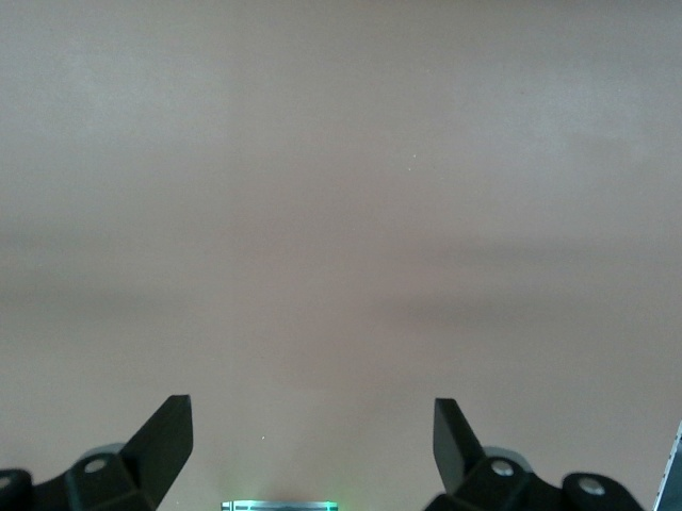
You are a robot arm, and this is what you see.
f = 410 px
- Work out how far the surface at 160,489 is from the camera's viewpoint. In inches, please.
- 4.8 inches
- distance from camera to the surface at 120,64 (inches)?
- 20.1 inches
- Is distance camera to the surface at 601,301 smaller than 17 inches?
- no
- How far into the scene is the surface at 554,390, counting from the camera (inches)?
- 26.3 inches
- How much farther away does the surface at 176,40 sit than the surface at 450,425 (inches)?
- 15.0 inches
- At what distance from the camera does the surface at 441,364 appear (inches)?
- 25.4 inches
